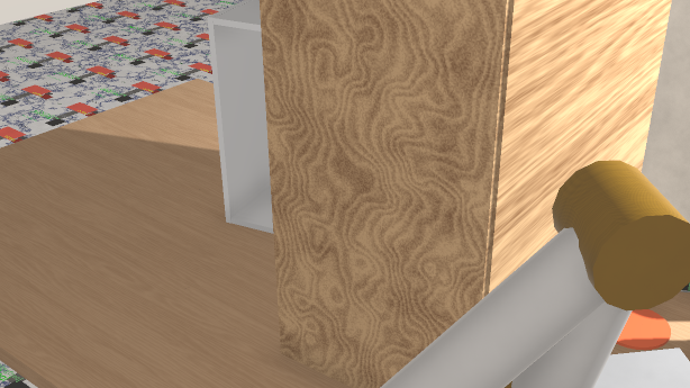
Prompt: Answer this for the image: the spot at pixel <316, 81> closer to the camera than the spot at pixel <244, 11>? Return a boolean.
Response: True

Prompt: Camera-to-spot at pixel <387, 269> range? In meters, please. Round it. Digits only.
Response: 0.85

Prompt: Which one is closer to the lens, the spot at pixel <93, 370> or the spot at pixel <424, 269>, in this image?
Response: spot at pixel <424, 269>

Prompt: depth of the spot at pixel <645, 346>
In meters, please. Round it. Digits only.
Response: 1.01

Prompt: Compute the norm of the vector from the spot at pixel <655, 321> to the spot at pixel <316, 81>. In meters, please. Round it. Digits only.
Response: 0.56

Prompt: Say the depth of the spot at pixel <655, 321>. In meters, please. Round it. Digits only.
Response: 1.05

Prompt: Tell me the distance between the spot at pixel <93, 370> and the spot at pixel <645, 346>. In meters, please. Round it. Digits only.
Response: 0.66

